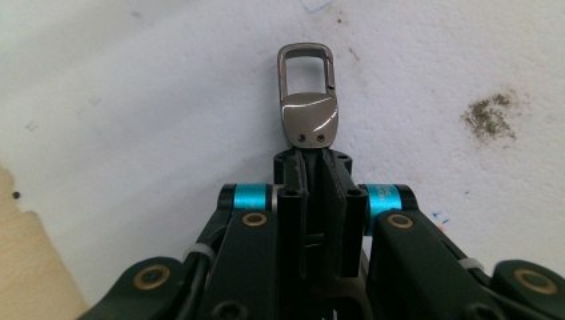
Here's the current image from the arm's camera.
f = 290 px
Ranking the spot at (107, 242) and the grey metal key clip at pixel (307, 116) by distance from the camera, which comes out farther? The spot at (107, 242)
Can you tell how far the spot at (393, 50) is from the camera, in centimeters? About 12 cm
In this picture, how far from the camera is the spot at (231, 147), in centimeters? About 12 cm
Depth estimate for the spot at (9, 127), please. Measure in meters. About 0.12 m
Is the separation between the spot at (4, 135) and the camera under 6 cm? No
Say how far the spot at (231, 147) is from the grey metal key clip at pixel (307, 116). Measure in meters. About 0.04 m
